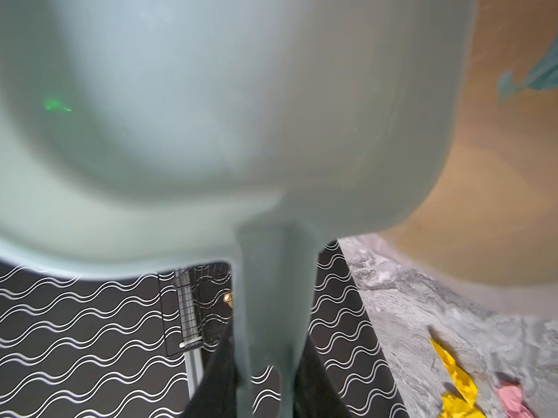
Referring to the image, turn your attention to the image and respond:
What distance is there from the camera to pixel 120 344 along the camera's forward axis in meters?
0.480

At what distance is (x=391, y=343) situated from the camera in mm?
503

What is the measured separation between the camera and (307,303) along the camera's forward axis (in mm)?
68

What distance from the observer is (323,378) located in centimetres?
6.9

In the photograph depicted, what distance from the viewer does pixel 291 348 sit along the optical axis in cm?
7.0

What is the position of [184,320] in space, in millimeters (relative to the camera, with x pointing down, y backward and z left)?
(222, -506, 204)

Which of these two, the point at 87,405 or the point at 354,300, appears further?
the point at 354,300

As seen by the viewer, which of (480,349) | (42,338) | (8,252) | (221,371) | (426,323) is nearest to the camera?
(8,252)

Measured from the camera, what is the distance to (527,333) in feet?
0.935

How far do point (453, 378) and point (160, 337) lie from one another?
0.520 meters

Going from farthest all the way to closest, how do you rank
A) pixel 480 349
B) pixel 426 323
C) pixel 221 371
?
1. pixel 426 323
2. pixel 480 349
3. pixel 221 371

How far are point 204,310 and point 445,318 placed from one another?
1.506ft

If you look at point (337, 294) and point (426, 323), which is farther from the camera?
point (337, 294)

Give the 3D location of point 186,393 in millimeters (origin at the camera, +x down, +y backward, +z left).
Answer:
(342, -476, 186)

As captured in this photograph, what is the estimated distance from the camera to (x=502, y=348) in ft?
1.025

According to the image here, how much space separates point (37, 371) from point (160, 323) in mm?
213

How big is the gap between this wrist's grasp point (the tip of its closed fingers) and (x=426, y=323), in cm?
42.2

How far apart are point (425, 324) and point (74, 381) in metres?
0.640

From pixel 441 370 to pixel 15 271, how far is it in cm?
83.4

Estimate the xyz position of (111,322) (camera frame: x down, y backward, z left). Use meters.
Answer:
(0.223, -0.489, 0.354)

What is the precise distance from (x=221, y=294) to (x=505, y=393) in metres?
0.482

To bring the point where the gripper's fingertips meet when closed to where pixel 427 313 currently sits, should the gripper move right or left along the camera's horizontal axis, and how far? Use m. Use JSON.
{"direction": "right", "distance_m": 0.247}

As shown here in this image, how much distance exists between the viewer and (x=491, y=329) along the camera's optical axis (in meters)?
0.319

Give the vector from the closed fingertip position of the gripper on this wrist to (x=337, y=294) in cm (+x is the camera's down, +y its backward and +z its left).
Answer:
(16.1, -53.4, -15.6)

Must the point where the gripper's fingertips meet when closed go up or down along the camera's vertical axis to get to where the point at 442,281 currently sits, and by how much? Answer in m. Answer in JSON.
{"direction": "down", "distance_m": 0.054}

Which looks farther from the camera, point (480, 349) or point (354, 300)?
point (354, 300)

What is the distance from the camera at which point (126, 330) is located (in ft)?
1.611
